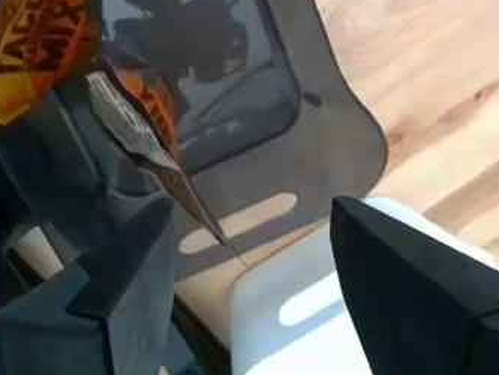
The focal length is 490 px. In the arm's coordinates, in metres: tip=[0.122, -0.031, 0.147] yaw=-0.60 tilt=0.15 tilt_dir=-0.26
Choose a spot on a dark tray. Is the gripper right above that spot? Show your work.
Dark tray: at (295, 87)
Going straight down, the gripper lands at: (180, 85)
Error right in the picture ≈ 0.063 m
Error up in the picture ≈ -0.003 m
Picture right, in the arm's axes = (cos(yaw), sin(yaw)) = (cos(-0.60), sin(-0.60)) = (0.825, -0.565)
Picture up, in the arm's axes = (-sin(yaw), cos(yaw)) = (0.565, 0.825)
Move = error right × picture right + error up × picture up = 0.063 × (0.825, -0.565) + (-0.003) × (0.565, 0.825) = (0.050, -0.038) m
New position = tip + move = (0.122, -0.031) + (0.050, -0.038) = (0.172, -0.069) m
Distance to move = √(0.050² + (-0.038)²) = 0.063 m
Lined up (within 0.02 m)? 0.063 ≥ 0.02, so no
